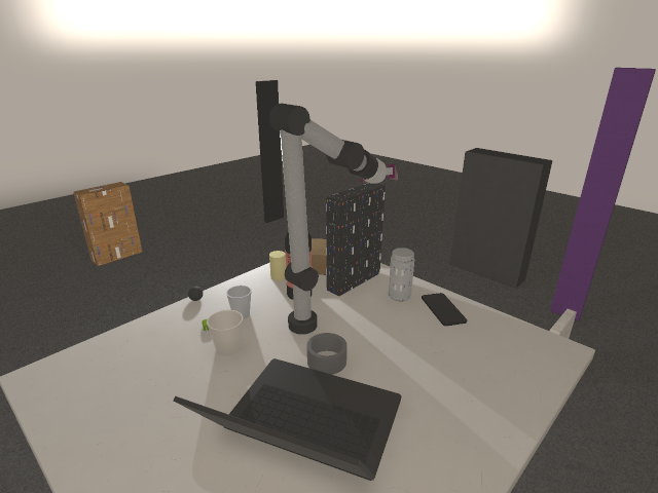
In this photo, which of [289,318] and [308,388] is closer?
[308,388]

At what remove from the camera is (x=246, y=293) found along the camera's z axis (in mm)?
1199

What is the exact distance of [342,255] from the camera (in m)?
1.239

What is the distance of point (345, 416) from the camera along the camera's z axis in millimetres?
860

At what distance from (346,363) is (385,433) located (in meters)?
0.225

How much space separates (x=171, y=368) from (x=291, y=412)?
326mm

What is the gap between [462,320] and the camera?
3.816 feet

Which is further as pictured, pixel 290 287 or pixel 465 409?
pixel 290 287

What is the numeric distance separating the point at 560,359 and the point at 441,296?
1.155 ft

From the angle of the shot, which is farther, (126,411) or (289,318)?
(289,318)

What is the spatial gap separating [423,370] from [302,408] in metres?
0.301

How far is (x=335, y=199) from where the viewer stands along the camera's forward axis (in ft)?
3.841

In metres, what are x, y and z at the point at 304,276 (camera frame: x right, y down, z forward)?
(-0.059, 0.074, 1.048)

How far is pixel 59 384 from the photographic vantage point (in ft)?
3.130

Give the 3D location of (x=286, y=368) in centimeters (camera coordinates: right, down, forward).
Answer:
(-9.8, 27.9, 98.7)

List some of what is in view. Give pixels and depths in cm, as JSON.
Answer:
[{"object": "jar", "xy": [401, 274], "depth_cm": 122.1}, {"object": "cup", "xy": [240, 302], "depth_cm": 114.8}]

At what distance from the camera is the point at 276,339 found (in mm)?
1101

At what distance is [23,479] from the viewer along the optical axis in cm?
172.6
